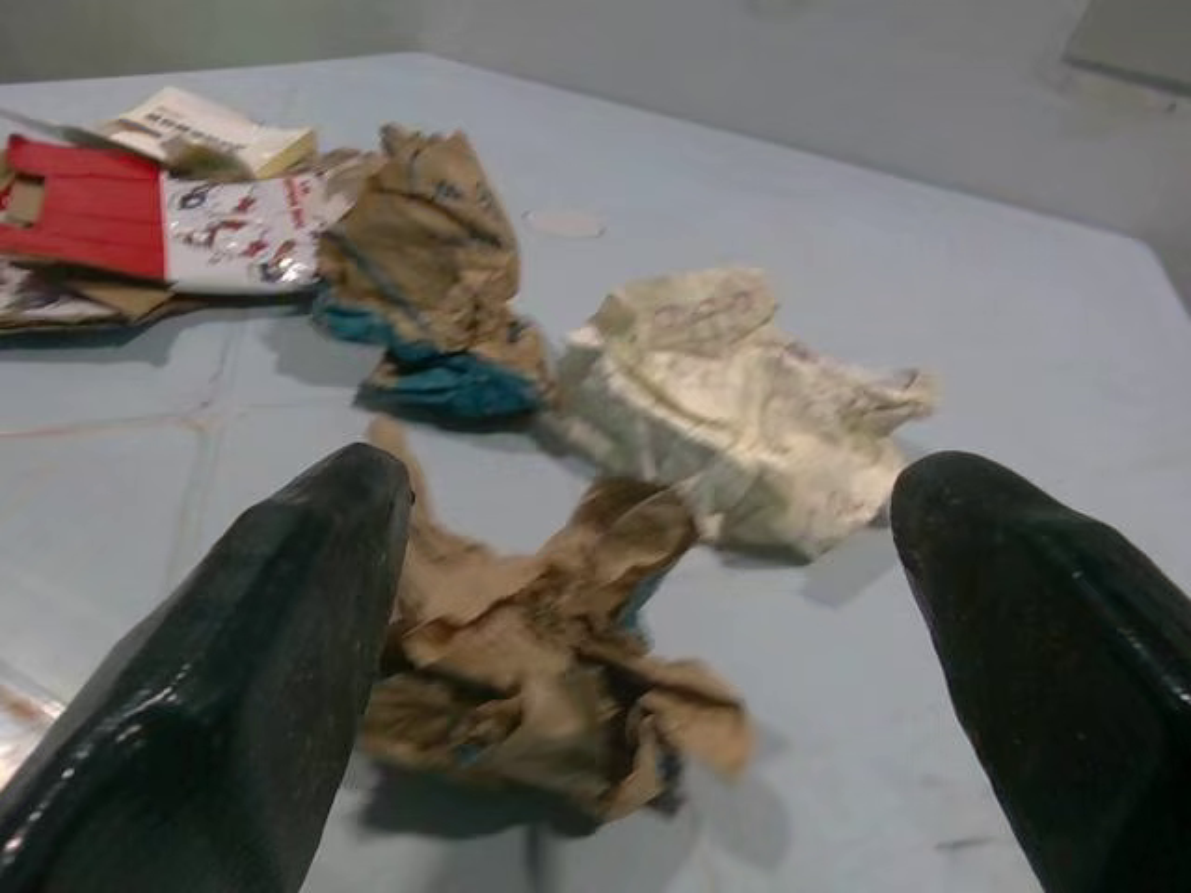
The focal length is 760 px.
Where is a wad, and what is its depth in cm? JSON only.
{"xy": [542, 663], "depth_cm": 14.0}
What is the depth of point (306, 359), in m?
0.284
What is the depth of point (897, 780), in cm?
18.0
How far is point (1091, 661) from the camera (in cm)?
6.5
